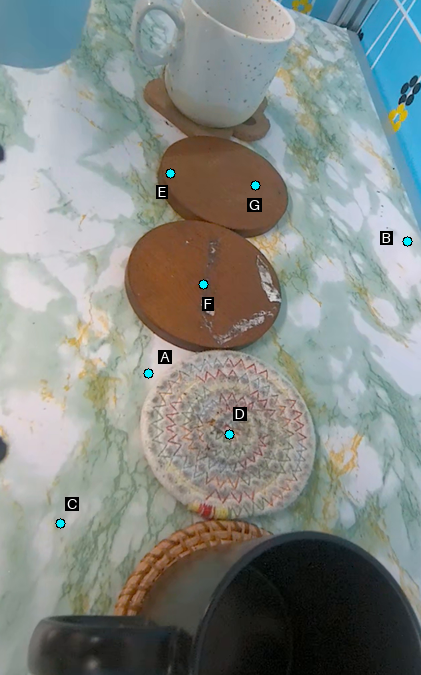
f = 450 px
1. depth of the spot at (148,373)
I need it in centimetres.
29.2 centimetres
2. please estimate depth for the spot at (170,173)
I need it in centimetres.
36.1 centimetres
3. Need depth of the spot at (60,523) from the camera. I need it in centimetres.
24.3 centimetres
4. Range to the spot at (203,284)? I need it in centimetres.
32.0 centimetres
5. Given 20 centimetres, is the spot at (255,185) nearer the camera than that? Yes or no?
No
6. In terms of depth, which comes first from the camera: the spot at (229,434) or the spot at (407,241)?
The spot at (229,434)
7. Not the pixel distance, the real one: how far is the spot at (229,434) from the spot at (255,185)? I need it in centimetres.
22.0 centimetres
